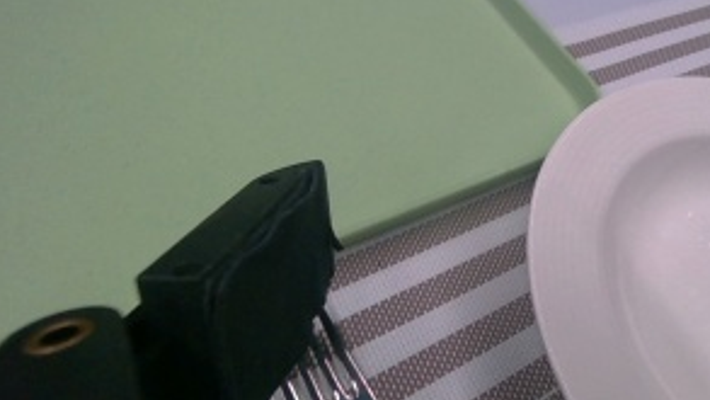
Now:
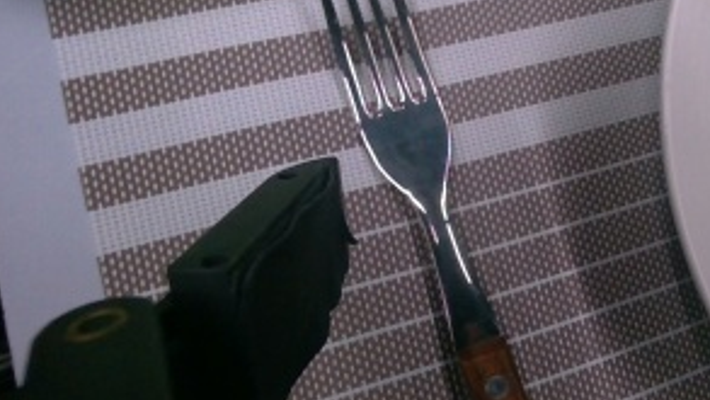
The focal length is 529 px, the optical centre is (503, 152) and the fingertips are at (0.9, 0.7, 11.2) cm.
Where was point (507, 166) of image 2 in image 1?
out of view
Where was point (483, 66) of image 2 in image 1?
[402, 351]
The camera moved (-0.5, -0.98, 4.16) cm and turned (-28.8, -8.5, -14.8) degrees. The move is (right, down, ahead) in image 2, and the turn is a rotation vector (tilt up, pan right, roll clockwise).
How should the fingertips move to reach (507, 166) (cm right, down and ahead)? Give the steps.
Match in image 1: out of view, so can't triangulate
Depth ≈ 14.9 cm
Right of the camera = (x - centre x) · depth / focal length = (507 - 503) · 14.9 / 529 = 0.1 cm
Down from the camera = (y - centre y) · depth / focal length = (166 - 152) · 14.9 / 529 = 0.4 cm
Offset = (right, down, depth) - fingertips = (0.1, 0.4, 14.9) - (0.9, 0.7, 11.2) = (-0.8, -0.3, 3.7) cm
Between the fingers? no
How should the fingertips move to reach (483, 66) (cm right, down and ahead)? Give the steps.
Match in image 1: (402, 351)
Lens distortion: small
With the camera's turn undone = (402, 351) rotated by (28.8, 8.5, 14.8) degrees = (474, 57)
Disparity in x = 474 - 483 = -9 px, too small to triangulate
Depth ≈ 15.2 cm
Right of the camera = (x - centre x) · depth / focal length = (483 - 503) · 15.2 / 529 = -0.6 cm
Down from the camera = (y - centre y) · depth / focal length = (66 - 152) · 15.2 / 529 = -2.5 cm
Offset = (right, down, depth) - fingertips = (-0.6, -2.5, 15.2) - (0.9, 0.7, 11.2) = (-1.5, -3.2, 4.0) cm
Between the fingers? no
